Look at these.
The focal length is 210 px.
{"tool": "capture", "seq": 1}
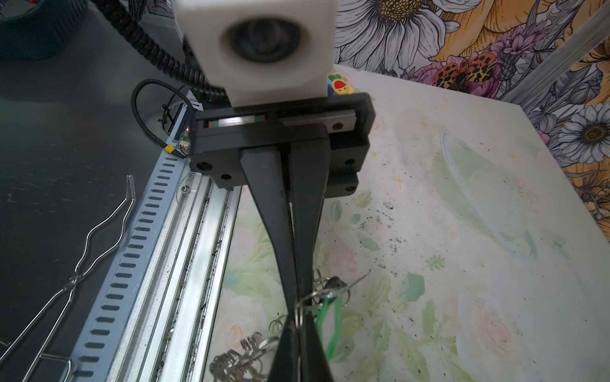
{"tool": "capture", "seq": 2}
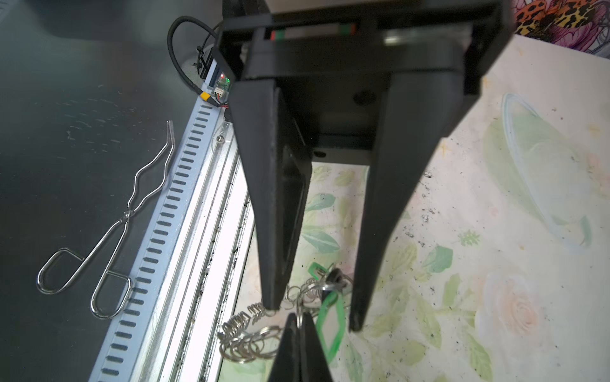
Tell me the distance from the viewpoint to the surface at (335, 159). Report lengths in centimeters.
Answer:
12.5
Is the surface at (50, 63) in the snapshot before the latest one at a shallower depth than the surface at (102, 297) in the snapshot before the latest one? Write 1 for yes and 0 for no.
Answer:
0
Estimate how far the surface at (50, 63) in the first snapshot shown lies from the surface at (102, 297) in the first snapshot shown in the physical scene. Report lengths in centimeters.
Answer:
42.2
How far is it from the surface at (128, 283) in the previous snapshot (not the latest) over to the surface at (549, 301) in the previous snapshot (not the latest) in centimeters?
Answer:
59.9
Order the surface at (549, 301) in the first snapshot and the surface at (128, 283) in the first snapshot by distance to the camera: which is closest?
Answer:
surface at (128, 283) in the first snapshot
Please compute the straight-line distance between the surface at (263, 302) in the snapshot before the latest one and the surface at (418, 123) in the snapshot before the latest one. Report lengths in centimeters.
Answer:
47.6
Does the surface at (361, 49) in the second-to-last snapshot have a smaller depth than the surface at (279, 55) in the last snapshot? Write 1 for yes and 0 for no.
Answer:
0
